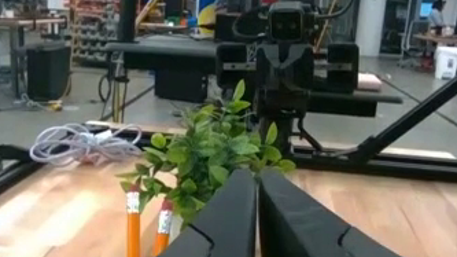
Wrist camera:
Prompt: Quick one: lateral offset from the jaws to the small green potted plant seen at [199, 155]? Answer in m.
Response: Left 0.029m.

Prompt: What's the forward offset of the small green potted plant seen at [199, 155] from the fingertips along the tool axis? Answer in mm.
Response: 310mm.

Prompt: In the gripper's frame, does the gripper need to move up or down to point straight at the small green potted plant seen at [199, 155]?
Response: Down.

